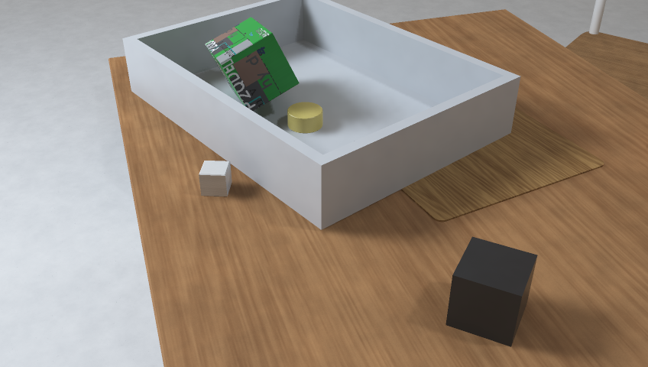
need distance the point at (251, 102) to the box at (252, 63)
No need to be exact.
46 mm
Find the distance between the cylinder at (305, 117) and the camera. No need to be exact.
828 mm
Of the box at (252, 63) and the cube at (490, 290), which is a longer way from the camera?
The box
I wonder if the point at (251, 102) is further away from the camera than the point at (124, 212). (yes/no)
No
